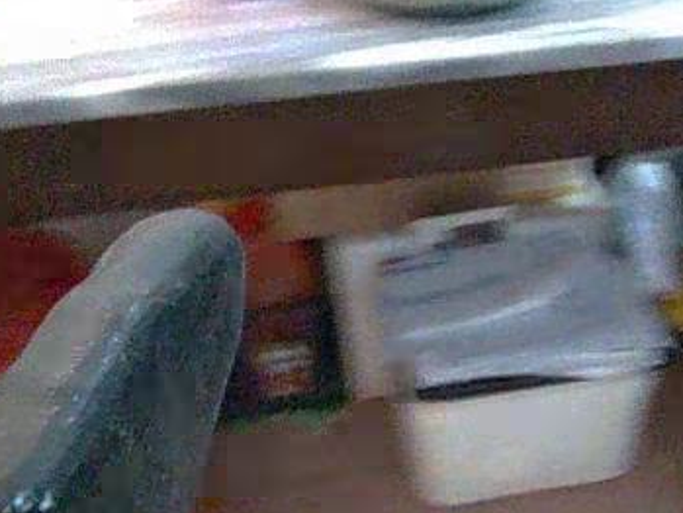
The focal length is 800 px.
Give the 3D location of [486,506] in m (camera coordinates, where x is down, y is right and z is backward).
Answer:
(0.329, 0.192, -1.051)

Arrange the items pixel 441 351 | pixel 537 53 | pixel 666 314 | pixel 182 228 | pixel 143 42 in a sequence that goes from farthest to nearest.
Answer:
pixel 666 314
pixel 441 351
pixel 143 42
pixel 537 53
pixel 182 228

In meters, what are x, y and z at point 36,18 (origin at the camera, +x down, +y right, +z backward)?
(-0.167, -0.211, -0.579)

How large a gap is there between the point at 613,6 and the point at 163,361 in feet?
1.613

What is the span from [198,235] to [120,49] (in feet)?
1.465

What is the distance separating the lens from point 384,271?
1.038m

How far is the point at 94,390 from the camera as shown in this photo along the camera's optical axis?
2.68 inches

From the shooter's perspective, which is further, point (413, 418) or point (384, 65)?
point (413, 418)

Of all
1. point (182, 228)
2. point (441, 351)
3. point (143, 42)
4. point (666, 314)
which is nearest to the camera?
point (182, 228)

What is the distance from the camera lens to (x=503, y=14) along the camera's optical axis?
0.499 m

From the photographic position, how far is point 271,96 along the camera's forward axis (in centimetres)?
46.0

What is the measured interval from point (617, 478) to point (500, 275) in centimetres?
33.3

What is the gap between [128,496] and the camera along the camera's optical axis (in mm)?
72

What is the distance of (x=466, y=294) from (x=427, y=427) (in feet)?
0.547

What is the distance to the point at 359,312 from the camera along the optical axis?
43.78 inches

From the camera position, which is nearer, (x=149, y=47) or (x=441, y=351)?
(x=149, y=47)

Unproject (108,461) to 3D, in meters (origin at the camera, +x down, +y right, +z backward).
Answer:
(0.016, -0.019, -0.068)

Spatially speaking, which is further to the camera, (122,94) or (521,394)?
(521,394)

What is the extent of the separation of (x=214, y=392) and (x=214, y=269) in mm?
15

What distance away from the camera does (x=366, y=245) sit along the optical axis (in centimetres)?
106.6

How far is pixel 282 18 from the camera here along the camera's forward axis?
1.745 ft

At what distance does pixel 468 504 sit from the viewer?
105.8 centimetres

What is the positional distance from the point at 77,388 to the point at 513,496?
1.065 meters
